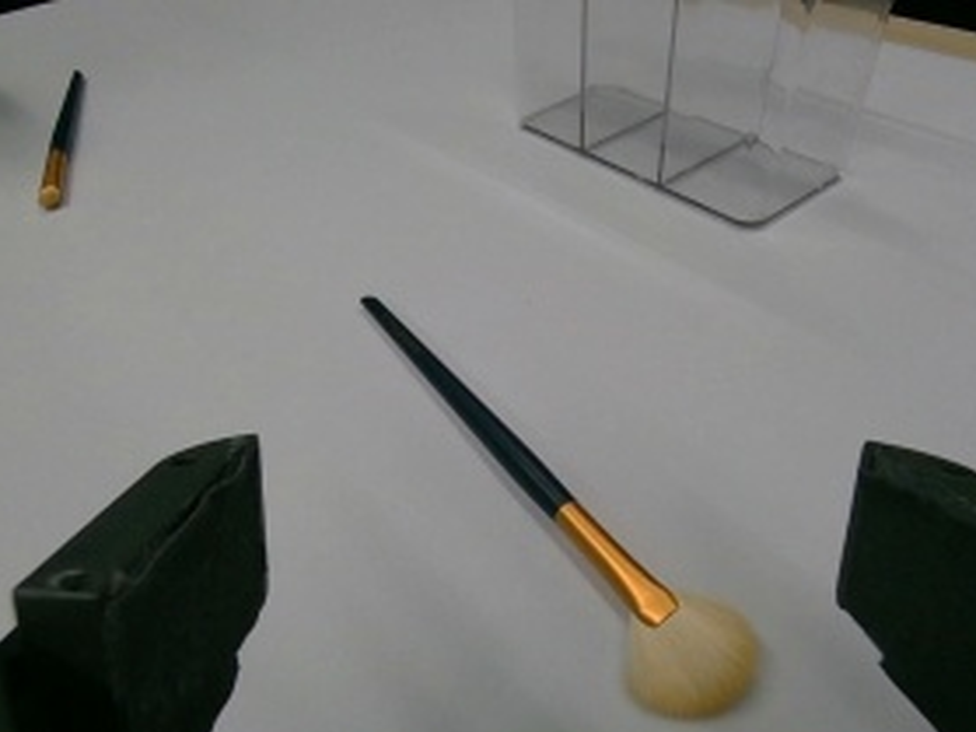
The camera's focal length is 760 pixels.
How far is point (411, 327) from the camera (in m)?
0.244
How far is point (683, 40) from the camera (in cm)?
24.7
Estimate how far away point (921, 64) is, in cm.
35.2
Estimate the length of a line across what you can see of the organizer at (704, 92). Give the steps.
True size: about 13.3 cm
Edge pixels: (522, 113), (858, 113)
Size in the image = 858 - 522 = 336 px
